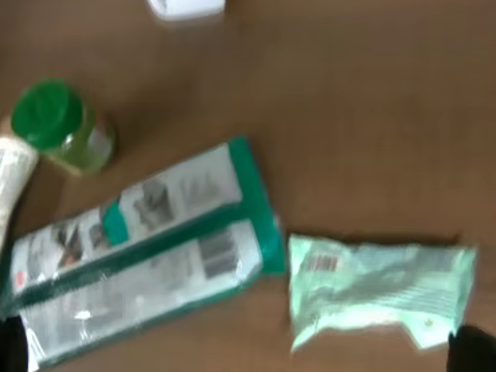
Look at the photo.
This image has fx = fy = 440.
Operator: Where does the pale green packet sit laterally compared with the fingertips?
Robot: right 9.4 centimeters
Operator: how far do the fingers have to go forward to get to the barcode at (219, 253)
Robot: 23.1 centimeters
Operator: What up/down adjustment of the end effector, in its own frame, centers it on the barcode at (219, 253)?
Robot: down 12.4 centimeters
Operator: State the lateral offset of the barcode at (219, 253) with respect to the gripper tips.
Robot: left 0.7 centimeters
